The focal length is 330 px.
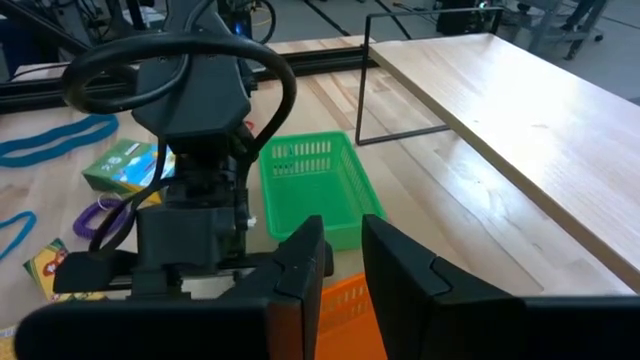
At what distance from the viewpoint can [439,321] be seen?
0.055 meters

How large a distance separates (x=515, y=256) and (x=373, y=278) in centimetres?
33.4

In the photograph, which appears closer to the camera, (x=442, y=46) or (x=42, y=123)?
(x=442, y=46)

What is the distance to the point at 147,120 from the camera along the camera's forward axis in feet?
0.593

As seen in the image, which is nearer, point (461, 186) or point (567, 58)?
point (461, 186)

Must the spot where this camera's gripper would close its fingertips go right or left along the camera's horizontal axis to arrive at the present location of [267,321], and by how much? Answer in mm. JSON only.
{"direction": "left", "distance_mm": 16}

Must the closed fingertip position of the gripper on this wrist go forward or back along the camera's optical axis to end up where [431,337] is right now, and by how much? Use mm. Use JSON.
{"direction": "back", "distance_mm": 51}

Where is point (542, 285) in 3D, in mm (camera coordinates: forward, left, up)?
(329, -228, -110)

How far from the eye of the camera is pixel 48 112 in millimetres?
517

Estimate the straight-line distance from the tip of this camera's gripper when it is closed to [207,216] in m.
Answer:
0.104

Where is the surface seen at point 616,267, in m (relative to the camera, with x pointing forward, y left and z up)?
(0.183, -0.169, -0.051)

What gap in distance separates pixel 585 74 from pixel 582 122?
320.5 centimetres

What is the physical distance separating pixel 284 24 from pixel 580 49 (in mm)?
2798

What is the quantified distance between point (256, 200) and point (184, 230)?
0.215m

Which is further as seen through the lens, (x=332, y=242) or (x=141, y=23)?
(x=141, y=23)

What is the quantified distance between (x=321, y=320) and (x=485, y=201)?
0.893 feet

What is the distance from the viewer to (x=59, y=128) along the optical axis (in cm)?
47.4

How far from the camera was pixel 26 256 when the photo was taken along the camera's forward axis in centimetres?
32.4

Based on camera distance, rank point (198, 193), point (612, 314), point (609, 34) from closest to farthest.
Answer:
1. point (612, 314)
2. point (198, 193)
3. point (609, 34)

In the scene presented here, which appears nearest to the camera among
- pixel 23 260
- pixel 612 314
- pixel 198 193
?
pixel 612 314

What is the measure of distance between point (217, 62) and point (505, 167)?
214mm

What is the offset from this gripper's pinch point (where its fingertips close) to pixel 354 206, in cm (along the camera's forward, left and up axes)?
(27.7, -3.2, -1.5)

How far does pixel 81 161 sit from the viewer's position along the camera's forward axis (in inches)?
17.12

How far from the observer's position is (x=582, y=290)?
1.069 ft

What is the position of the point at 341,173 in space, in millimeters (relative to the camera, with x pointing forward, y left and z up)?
(425, -30, 6)

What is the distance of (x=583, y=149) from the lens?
257mm

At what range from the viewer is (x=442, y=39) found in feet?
1.406
